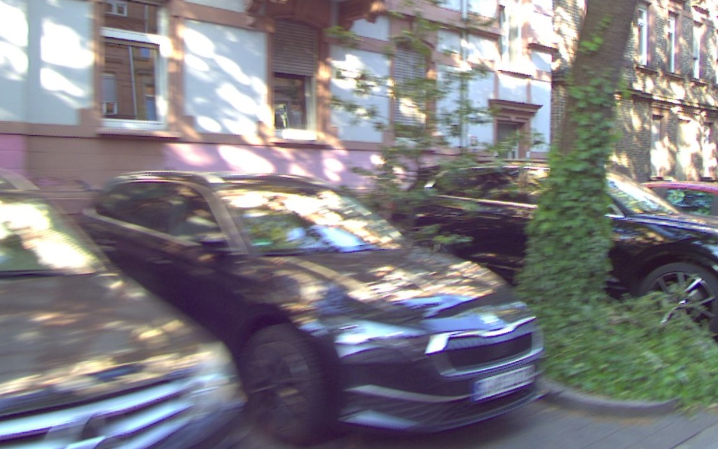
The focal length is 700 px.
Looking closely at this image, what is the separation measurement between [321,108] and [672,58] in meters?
17.2

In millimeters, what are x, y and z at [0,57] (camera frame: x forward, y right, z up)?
(8981, -4868, 2184)

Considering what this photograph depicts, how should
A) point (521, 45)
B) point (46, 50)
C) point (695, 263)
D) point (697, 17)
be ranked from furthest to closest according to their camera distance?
1. point (697, 17)
2. point (521, 45)
3. point (46, 50)
4. point (695, 263)

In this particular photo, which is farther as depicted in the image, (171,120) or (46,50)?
(171,120)

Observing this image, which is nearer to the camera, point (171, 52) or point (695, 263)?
point (695, 263)

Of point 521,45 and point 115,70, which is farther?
point 521,45

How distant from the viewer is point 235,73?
11865 mm

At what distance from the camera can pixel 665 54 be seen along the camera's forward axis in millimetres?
24058

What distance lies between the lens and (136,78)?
45.6 ft

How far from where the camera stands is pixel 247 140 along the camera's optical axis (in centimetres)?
1205

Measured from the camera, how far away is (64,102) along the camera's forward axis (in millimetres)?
9756

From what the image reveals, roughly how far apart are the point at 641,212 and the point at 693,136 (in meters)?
21.4

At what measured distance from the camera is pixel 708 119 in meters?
27.3

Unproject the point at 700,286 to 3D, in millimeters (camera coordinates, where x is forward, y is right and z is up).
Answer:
(7010, 3253, -566)

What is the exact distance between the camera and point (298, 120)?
15613 mm

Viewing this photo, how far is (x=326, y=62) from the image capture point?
13.3m

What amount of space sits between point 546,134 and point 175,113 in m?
6.34

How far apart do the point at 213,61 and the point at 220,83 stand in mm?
371

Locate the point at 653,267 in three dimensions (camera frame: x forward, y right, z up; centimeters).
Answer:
(738, 298, -41)

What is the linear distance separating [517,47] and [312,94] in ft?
23.5

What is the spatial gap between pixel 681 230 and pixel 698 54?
75.9 ft

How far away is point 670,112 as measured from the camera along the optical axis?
2450cm

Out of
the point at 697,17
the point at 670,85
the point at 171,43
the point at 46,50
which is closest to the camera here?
the point at 46,50
